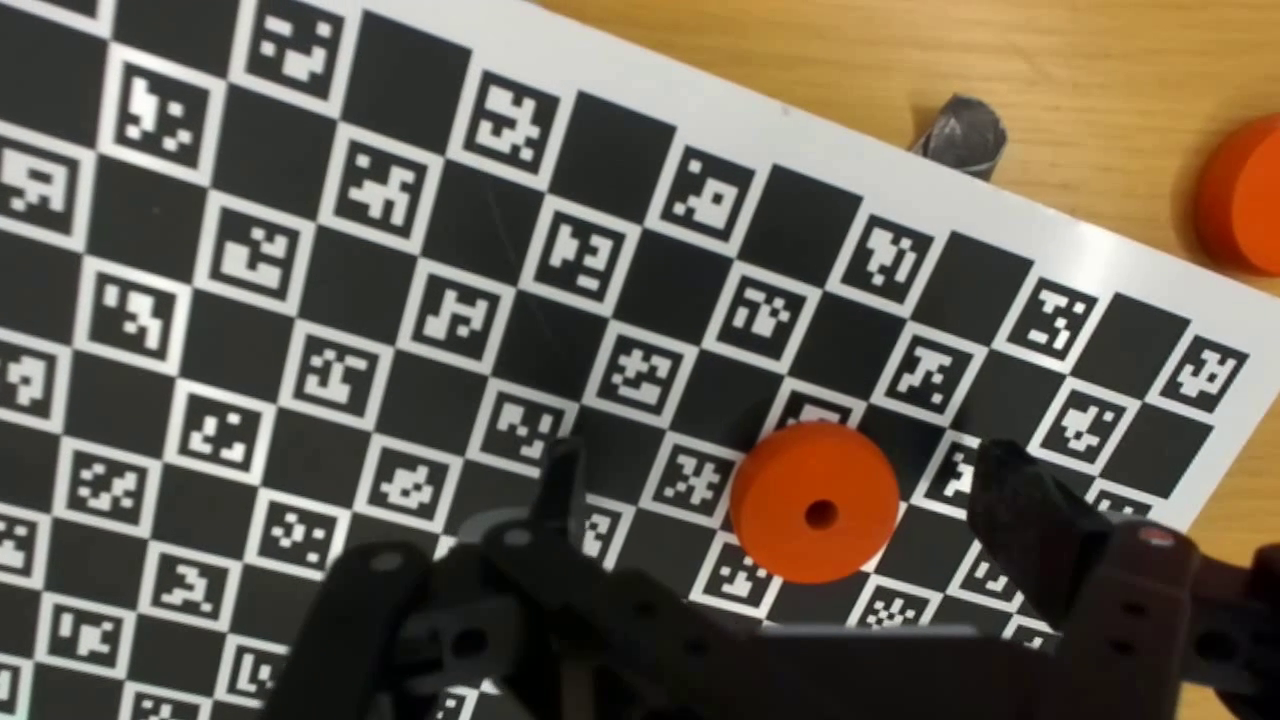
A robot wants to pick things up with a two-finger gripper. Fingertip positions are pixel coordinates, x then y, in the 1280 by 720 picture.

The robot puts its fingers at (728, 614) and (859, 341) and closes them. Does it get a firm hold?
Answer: Yes

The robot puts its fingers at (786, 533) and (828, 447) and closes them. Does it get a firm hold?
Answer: No

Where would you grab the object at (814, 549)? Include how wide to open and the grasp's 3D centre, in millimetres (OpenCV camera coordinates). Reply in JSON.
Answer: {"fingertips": [[693, 554], [927, 432]], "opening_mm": 59, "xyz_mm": [37, 29, 165]}

